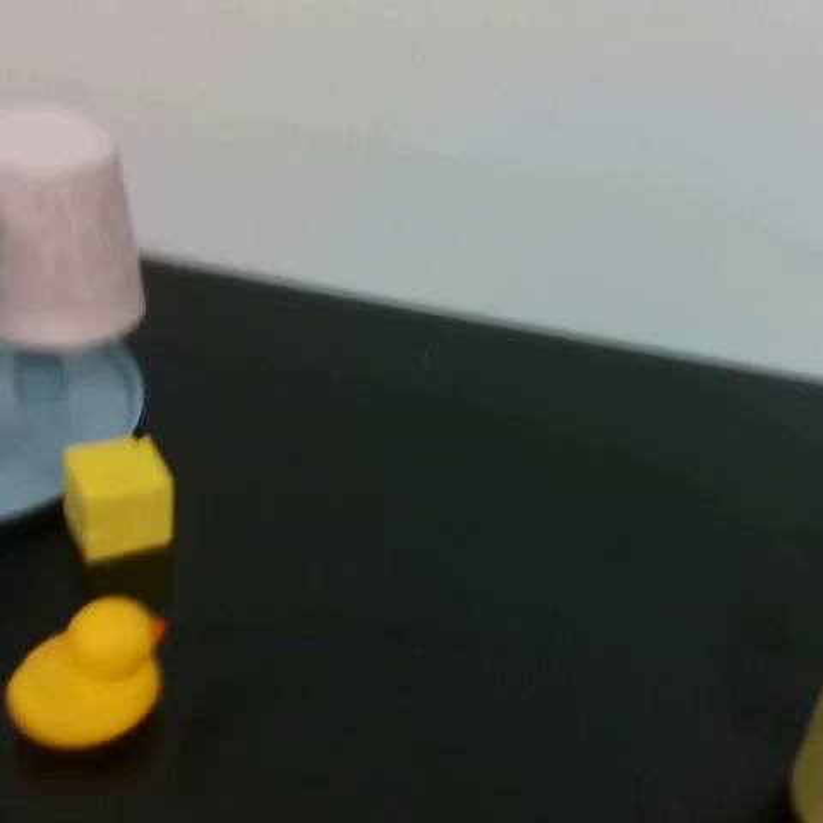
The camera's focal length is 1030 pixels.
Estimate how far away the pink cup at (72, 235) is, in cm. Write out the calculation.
True size ≈ 9.2 cm
Edge pixels: (72, 114), (72, 350)
Size in the image = 350 - 114 = 236 px
Distance = focal length × true size / size in the image = 1030 × 9.2 / 236 = 40.2 cm
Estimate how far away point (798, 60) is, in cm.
53.3
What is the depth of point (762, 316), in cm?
62.6
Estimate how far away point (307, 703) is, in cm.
37.8
